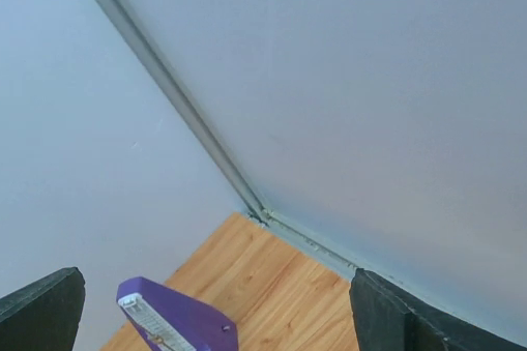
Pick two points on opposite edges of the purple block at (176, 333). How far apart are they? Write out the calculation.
Actual size ≈ 10.5 cm
Edges: (152, 350), (215, 309)
Size in the image = √((215 − 152)² + (350 − 309)²) = 75 px
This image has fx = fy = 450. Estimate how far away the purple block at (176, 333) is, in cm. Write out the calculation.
Depth = focal length × actual size ÷ size in the image = 450 × 10.5 ÷ 75 = 63.0 cm
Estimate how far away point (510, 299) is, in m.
0.437
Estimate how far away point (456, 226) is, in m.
0.416
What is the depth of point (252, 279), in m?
0.727
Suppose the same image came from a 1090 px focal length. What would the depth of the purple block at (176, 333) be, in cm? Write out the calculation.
Depth = focal length × actual size ÷ size in the image = 1090 × 10.5 ÷ 75 = 152.6 cm
